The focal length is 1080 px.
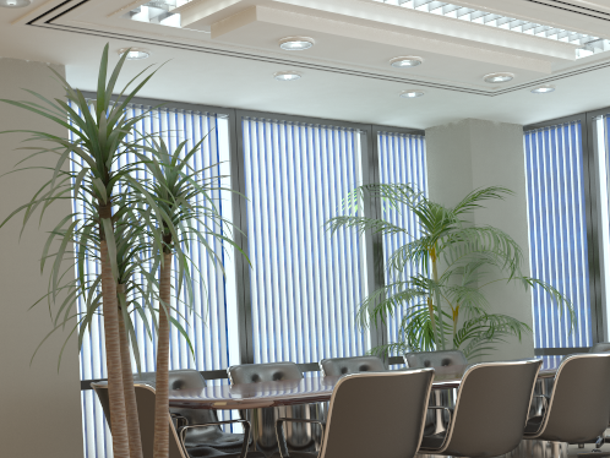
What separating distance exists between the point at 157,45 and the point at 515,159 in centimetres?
468

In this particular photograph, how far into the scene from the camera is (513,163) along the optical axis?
1084 centimetres

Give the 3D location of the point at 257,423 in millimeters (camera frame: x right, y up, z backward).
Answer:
(-277, -1141, -6282)

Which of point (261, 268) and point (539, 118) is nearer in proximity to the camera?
point (261, 268)

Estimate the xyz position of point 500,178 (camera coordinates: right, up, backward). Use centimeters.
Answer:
(193, 50, -1068)

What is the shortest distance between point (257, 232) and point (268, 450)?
368 cm

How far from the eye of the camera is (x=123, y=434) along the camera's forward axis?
141 inches

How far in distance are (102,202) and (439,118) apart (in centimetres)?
717

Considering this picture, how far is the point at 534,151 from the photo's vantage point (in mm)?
11109

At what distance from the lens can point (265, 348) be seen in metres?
9.61

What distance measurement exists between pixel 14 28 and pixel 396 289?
501 cm

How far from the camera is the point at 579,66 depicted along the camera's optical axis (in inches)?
336

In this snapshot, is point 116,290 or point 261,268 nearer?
point 116,290

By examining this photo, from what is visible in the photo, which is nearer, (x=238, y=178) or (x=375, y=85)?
(x=375, y=85)

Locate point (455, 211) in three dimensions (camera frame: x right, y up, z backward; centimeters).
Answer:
(136, 16, -980)

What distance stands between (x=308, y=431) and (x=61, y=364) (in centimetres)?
216

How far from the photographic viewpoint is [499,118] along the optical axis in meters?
10.6

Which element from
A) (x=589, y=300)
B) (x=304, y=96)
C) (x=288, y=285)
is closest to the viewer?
(x=304, y=96)

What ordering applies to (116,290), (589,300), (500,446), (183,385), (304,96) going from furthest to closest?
1. (589,300)
2. (304,96)
3. (183,385)
4. (500,446)
5. (116,290)

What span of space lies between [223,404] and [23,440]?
238 centimetres

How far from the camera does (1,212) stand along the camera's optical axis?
24.2 feet

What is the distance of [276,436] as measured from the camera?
621cm

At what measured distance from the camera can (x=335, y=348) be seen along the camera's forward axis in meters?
10.1
